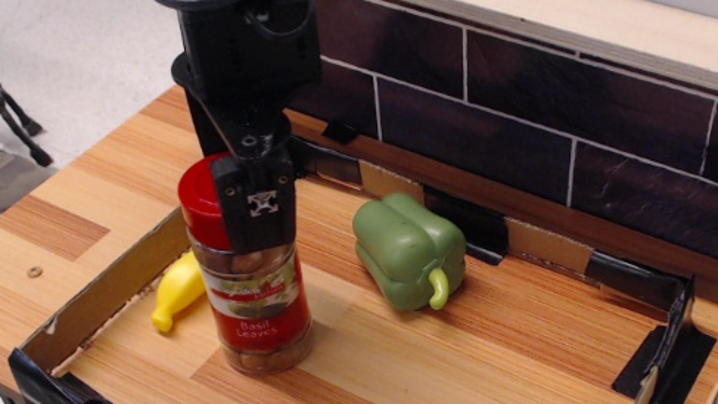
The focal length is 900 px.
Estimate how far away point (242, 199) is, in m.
0.339
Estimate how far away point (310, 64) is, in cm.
33.9
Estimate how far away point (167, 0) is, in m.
0.301
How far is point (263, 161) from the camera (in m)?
0.318
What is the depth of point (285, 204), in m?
0.349
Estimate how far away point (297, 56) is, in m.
0.334
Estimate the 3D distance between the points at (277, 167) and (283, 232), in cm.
4.2
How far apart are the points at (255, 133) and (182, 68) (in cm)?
7.5
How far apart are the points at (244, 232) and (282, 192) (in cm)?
3.1
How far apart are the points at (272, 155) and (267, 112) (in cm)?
1.6
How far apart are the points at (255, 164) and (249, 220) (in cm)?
4.8
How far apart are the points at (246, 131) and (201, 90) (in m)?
0.026
